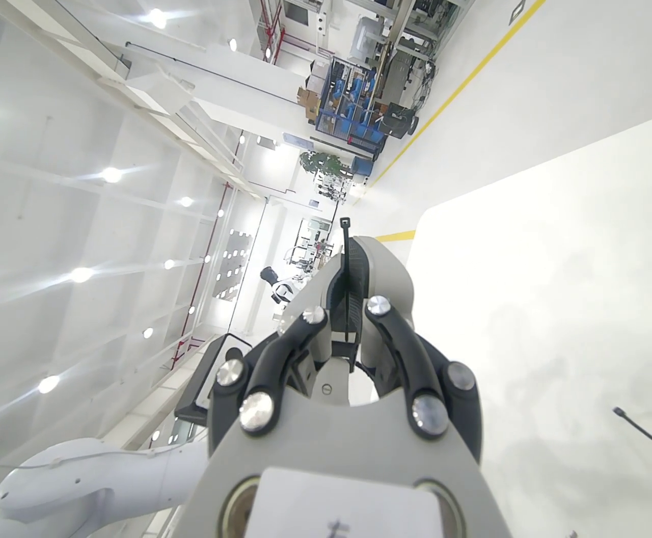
Operator: Along the optical axis, what's the offset from the point at column 438, row 223 to the point at column 388, row 173?
Robot: Compared with the point at column 438, row 223, the point at column 388, row 173 is farther from the lens by 11.3 feet.
Operator: How far away does the point at column 246, row 171 sit from the point where this was shot?
Robot: The point at column 246, row 171 has a depth from the camera of 23.2 feet.
Operator: At what distance from the camera does the point at column 109, row 207 appear?
Robot: In this image, the depth of the point at column 109, row 207 is roughly 13.0 feet.
